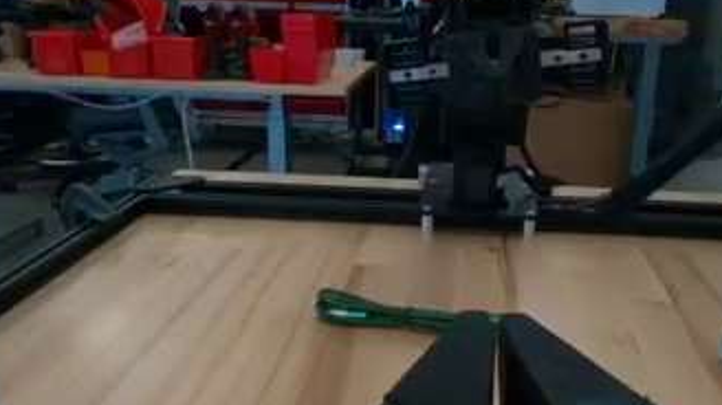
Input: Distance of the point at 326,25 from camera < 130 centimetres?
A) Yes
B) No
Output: B
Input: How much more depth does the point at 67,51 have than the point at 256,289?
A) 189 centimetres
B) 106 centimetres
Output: A
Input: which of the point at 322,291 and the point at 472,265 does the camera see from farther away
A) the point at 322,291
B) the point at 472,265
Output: B
